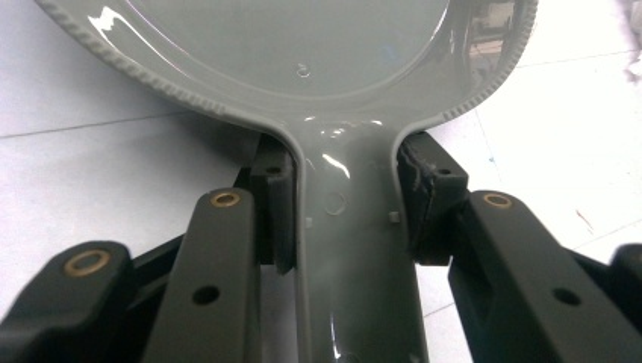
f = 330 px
Give me the depth of the surface at <432, 159>.
[a] 0.13 m [b] 0.08 m [c] 0.21 m
Answer: b
Report the depth value at the surface at <598, 339>.
[a] 0.14 m [b] 0.04 m [c] 0.08 m
Answer: b
how far between the surface at <29, 21> and the surface at <432, 159>
[a] 0.13 m [b] 0.08 m
Answer: a
